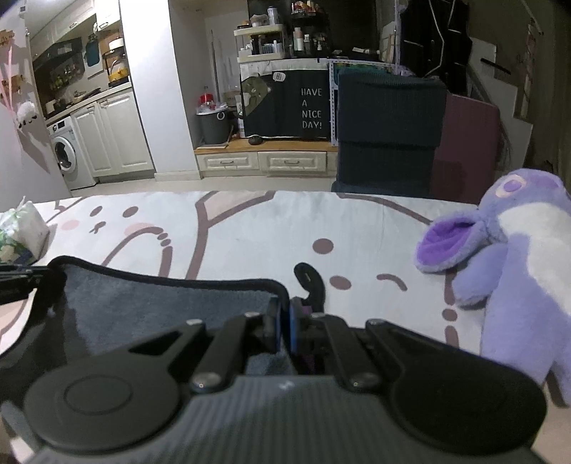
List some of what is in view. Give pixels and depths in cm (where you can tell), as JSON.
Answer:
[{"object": "purple plush toy", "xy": [517, 268]}, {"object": "dark chair", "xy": [389, 135], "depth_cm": 80.8}]

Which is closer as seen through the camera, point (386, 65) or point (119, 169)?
point (386, 65)

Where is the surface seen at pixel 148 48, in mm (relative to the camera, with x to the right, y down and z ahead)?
(-986, -1385, 1330)

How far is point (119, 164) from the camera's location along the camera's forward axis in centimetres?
207.5

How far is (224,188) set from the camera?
188.5 centimetres

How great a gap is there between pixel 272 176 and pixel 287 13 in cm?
123.1

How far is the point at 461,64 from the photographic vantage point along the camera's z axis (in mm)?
1088

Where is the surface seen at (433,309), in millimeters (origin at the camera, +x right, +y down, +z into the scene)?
(118, 54, 184)

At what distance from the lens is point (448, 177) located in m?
1.41

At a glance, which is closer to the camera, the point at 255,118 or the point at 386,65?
the point at 386,65

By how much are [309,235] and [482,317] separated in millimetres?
180

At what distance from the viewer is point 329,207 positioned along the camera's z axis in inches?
11.57

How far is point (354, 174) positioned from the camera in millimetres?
929

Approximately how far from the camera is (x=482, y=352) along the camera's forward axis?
0.13 meters

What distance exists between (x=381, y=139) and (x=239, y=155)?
1274 millimetres

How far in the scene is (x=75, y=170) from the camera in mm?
2127

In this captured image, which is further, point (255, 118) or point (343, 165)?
point (255, 118)

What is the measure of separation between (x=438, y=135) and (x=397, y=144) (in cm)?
16.7
